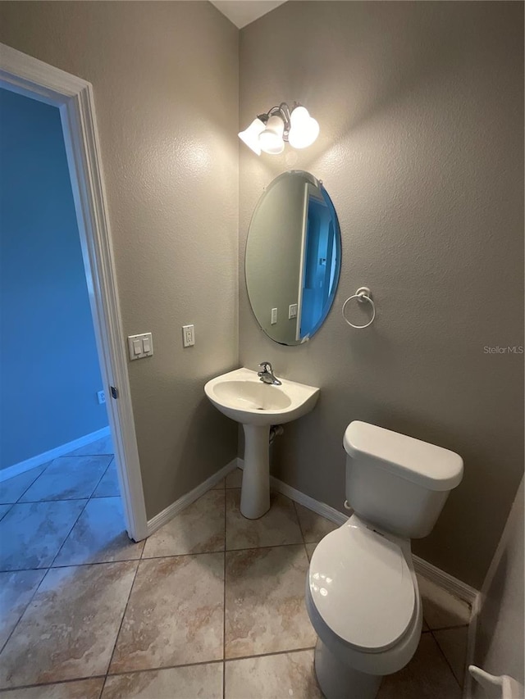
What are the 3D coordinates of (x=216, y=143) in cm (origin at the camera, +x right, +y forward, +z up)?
(-23, 143, 103)

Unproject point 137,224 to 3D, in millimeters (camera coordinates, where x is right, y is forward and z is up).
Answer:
(-522, 1190, 523)

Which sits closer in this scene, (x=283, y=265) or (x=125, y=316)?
(x=125, y=316)

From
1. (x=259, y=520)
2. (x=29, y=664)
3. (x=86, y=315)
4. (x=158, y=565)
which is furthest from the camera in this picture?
(x=86, y=315)

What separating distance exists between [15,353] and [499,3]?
2.80 metres

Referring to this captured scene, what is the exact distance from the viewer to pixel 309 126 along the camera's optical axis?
3.90ft

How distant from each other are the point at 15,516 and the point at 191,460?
107 centimetres

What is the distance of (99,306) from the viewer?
3.78 feet

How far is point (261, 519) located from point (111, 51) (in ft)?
7.22

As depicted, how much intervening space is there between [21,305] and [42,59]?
148 centimetres

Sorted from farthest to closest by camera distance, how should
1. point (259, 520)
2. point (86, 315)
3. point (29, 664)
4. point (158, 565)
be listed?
1. point (86, 315)
2. point (259, 520)
3. point (158, 565)
4. point (29, 664)

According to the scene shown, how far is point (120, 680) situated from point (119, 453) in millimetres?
778

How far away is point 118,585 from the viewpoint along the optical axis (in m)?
1.30

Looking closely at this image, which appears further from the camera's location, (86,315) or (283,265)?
(86,315)

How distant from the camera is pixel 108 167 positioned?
1063 millimetres

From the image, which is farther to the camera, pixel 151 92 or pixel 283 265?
pixel 283 265

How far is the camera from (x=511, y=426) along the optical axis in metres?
1.05

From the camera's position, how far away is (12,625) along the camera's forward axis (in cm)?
115

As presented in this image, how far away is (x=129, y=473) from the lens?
1.38 metres

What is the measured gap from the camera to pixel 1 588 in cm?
128

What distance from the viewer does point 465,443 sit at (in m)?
1.15

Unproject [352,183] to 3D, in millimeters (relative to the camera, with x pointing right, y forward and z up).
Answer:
(386, 1228, 716)

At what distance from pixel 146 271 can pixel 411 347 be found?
1.19 meters
